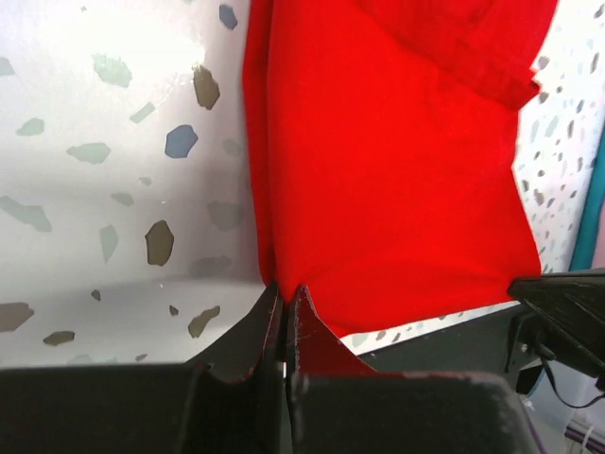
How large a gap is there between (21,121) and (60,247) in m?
0.05

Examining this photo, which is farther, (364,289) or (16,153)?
(364,289)

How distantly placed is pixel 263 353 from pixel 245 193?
4.42 inches

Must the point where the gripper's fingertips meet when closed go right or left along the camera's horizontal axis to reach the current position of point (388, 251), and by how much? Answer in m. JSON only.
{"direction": "right", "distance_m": 0.060}

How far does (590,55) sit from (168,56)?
42.2 cm

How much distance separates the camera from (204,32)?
0.497ft

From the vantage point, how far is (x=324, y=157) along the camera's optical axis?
0.20 m

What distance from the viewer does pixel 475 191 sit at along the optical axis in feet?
0.92

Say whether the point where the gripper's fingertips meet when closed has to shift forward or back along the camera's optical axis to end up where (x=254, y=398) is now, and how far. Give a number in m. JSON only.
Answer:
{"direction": "back", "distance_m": 0.097}

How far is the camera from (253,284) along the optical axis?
0.20 meters

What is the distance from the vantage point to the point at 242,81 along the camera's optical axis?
0.17 m

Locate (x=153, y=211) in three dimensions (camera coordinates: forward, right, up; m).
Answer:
(0.157, -0.066, 0.008)

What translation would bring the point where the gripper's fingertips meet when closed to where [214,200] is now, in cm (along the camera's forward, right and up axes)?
(2.4, -3.6, 3.8)

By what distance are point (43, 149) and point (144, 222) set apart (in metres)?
0.04

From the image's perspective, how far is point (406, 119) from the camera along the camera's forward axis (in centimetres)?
23.0

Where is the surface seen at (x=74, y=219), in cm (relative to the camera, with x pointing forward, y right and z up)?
(14.0, -9.0, 0.4)

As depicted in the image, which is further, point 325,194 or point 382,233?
point 382,233

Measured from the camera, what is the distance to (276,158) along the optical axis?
17.6cm

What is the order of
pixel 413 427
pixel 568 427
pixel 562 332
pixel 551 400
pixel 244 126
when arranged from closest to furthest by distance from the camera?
pixel 413 427
pixel 244 126
pixel 562 332
pixel 551 400
pixel 568 427

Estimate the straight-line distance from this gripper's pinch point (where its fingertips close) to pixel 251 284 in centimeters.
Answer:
5.3

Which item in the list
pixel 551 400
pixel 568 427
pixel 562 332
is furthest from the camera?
pixel 568 427

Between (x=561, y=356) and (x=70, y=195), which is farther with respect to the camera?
(x=561, y=356)

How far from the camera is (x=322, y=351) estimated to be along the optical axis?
0.08 metres

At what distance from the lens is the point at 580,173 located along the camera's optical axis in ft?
1.42

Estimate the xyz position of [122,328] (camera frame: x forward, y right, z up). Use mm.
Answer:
(162, -82, -44)

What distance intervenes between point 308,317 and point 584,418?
0.82 m

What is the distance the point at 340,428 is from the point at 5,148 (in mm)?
147
